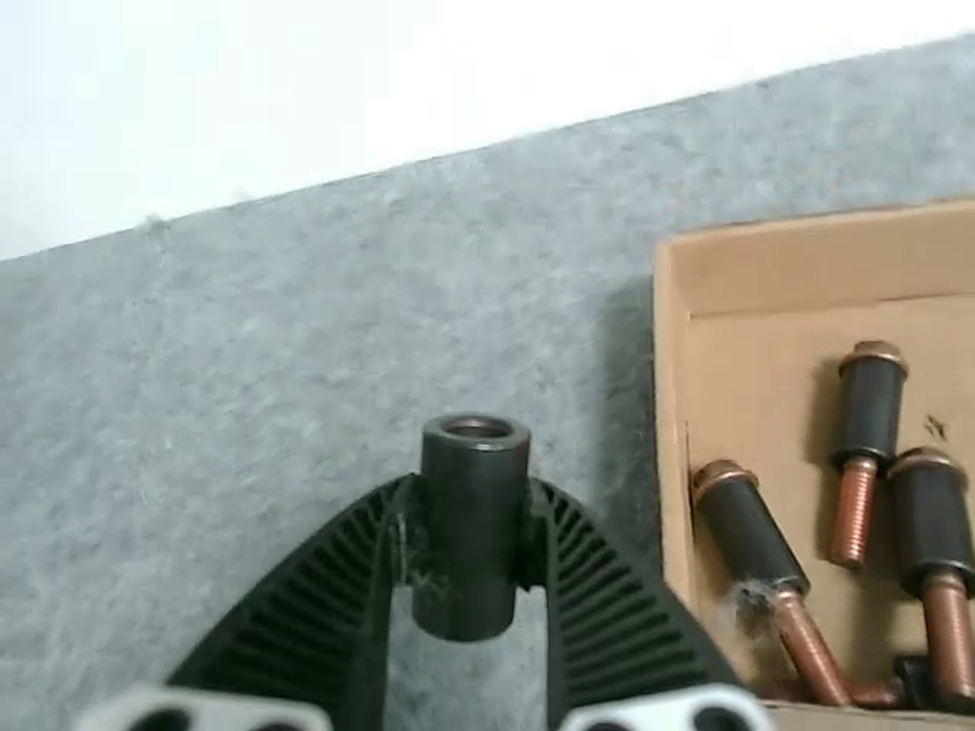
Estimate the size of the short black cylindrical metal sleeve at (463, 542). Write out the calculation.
True size: about 4.1 cm
Edges: (453, 640), (477, 414)
Size in the image = sqrt((477 - 453)^2 + (640 - 414)^2) = 227 px
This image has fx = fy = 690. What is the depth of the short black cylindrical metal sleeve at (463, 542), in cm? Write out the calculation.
Depth = focal length * true size / size in the image = 690 * 4.1 / 227 = 12.5 cm
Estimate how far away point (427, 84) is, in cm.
37.0
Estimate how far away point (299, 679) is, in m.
0.079
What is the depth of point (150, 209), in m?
0.421
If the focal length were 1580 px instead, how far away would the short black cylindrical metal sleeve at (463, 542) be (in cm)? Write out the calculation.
Depth = focal length * true size / size in the image = 1580 * 4.1 / 227 = 28.5 cm
